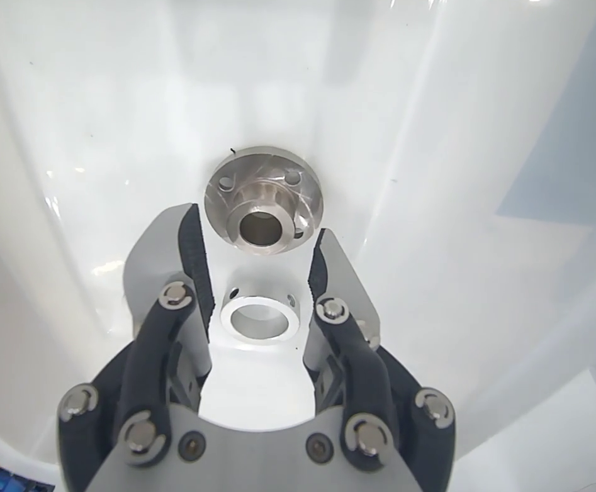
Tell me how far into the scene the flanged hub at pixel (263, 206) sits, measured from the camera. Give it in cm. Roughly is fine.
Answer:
12
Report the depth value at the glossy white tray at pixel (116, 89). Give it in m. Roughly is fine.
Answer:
0.11
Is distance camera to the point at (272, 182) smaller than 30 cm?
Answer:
yep
